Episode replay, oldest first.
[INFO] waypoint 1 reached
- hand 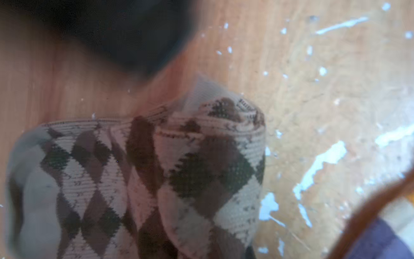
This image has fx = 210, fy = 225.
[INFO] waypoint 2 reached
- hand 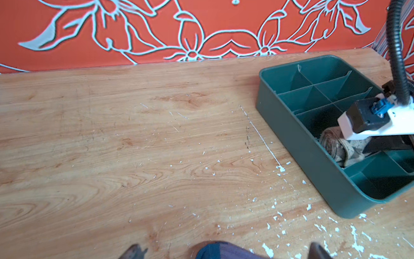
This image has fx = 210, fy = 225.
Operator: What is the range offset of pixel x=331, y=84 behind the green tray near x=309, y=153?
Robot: 0.102 m
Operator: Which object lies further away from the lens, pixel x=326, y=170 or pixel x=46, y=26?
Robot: pixel x=46, y=26
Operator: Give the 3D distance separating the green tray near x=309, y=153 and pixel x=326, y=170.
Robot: 0.041 m
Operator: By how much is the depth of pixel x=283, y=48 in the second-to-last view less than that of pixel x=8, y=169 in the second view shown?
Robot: 0.275 m
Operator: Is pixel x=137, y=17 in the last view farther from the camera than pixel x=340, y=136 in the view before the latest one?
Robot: yes
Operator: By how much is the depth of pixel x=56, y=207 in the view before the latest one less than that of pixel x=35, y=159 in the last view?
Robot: 0.243 m
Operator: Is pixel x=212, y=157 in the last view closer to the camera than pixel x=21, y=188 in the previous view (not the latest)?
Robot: no
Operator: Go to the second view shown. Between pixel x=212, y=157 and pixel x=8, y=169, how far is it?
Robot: 0.339 m
